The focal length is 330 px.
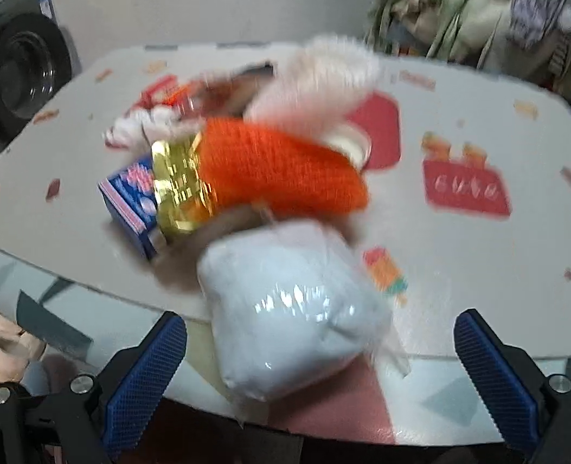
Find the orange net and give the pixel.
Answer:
(282, 170)

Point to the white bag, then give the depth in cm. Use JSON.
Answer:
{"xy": [291, 308], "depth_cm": 17.2}

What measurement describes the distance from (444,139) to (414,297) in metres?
0.219

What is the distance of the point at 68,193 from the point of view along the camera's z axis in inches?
13.21

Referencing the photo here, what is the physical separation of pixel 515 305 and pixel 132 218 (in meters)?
0.317

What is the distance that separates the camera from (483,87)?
44.5 centimetres

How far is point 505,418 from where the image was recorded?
65 millimetres

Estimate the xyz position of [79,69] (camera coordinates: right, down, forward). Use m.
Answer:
(-0.921, -0.689, 1.126)

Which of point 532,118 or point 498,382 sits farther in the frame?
point 532,118

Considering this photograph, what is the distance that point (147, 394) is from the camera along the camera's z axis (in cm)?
8.5

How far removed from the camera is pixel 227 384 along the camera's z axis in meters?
0.168

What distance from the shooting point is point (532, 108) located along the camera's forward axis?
1.335ft

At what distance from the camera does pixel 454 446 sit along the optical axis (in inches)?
6.80

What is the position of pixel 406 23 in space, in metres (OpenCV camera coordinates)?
(0.318, -0.573, 0.739)

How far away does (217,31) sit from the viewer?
1.081m

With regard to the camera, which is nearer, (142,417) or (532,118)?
(142,417)

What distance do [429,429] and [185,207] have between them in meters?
0.229

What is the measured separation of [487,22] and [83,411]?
86.6 cm

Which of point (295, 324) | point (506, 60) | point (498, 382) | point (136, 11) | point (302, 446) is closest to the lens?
point (498, 382)
